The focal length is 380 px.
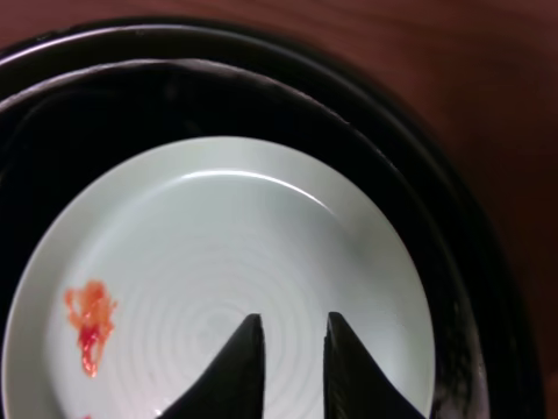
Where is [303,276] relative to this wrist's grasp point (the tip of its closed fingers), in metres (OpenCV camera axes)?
(0.009, -0.003, 0.084)

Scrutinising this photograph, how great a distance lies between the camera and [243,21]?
0.217 m

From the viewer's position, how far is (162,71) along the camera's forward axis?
209 mm

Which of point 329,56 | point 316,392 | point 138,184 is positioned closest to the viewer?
point 316,392

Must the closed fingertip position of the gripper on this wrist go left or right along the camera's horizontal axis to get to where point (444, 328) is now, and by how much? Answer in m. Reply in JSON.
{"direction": "right", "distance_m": 0.074}

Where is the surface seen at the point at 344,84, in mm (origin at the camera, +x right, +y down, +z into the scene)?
(32, -61, 183)

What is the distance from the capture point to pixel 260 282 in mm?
181

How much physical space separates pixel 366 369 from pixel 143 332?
0.142 m

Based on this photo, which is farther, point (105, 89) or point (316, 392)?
point (105, 89)

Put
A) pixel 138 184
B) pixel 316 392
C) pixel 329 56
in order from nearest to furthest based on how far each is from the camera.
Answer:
1. pixel 316 392
2. pixel 138 184
3. pixel 329 56

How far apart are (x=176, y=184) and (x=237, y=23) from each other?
103 mm

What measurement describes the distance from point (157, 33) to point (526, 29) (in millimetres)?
200

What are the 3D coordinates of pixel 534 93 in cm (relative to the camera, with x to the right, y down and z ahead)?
(13.5, -6.1, 19.4)

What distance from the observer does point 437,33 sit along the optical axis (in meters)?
0.205

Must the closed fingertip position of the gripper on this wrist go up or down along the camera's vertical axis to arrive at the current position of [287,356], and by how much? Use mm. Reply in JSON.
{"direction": "down", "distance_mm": 32}

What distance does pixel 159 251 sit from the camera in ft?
0.605

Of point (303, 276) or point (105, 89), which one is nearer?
point (303, 276)

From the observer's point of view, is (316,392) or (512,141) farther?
(512,141)

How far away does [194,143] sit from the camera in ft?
0.617

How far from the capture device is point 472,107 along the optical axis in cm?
19.5

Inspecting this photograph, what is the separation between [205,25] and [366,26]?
0.292ft

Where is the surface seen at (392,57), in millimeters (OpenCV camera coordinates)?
(62, -83, 205)

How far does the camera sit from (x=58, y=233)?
0.184 metres

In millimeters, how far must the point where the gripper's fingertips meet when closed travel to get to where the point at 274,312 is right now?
83

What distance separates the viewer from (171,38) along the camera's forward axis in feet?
0.658

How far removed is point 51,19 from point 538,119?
0.931 feet

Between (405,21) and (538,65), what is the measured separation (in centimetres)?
7.5
